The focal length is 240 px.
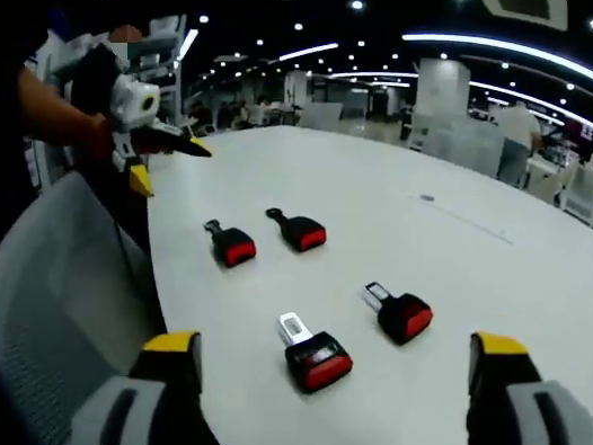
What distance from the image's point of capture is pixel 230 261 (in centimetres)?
31.7

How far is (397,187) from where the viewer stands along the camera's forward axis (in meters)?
0.600

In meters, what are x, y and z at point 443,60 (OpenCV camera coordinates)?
(2.793, -3.352, 3.271)

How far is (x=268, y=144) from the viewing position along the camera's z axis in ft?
3.727

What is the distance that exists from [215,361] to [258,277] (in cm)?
13.1

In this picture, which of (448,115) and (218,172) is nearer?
(218,172)

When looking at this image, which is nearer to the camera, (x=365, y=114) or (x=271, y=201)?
(x=271, y=201)

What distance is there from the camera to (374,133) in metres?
5.030

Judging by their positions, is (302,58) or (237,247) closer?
(237,247)

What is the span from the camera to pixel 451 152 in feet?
3.384

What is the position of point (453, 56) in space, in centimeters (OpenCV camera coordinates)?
(297.7, -342.3, 311.7)

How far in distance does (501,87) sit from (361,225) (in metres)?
5.866

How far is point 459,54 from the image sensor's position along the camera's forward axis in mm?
2932

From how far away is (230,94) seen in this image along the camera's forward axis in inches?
225.96

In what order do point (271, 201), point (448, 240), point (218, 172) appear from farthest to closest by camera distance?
point (218, 172) → point (271, 201) → point (448, 240)

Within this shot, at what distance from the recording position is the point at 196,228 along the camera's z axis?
427mm

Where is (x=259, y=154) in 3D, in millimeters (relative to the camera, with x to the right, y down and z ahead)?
(-153, -274, 938)

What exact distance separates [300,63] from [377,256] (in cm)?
672.1

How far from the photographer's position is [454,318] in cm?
22.2

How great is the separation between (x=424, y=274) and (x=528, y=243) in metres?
0.338

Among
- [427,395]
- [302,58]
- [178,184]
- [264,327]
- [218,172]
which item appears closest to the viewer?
[427,395]

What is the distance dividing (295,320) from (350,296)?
75 mm

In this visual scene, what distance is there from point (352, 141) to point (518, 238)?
3.285 feet
